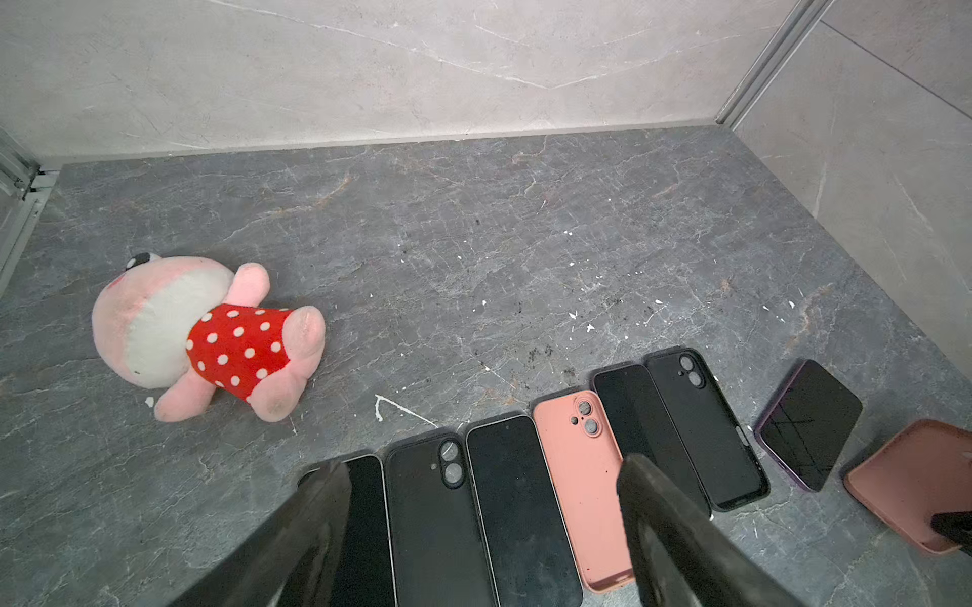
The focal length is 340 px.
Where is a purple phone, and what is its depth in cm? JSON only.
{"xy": [805, 428], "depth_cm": 38.3}
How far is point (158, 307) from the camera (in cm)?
27.7
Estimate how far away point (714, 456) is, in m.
0.353
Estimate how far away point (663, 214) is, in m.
0.539
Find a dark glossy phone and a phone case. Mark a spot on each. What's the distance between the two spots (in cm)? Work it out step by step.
Dark glossy phone: pixel (531, 559), depth ~ 28.7 cm
Phone case: pixel (443, 576), depth ~ 27.4 cm
Difference in the image plane ~ 7.3 cm
Depth difference = 28.7 - 27.4 = 1.3 cm
Distance = sqrt(difference in the image plane**2 + depth difference**2) = sqrt(7.3**2 + 1.3**2) = 7.4 cm
